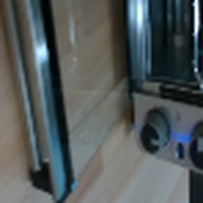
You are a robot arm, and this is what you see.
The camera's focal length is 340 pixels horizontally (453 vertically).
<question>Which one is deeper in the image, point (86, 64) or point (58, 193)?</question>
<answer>point (86, 64)</answer>
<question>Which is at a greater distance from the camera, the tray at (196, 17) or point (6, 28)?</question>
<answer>the tray at (196, 17)</answer>
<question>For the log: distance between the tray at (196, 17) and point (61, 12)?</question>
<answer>160 millimeters</answer>
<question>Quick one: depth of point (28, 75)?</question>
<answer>307 millimeters</answer>
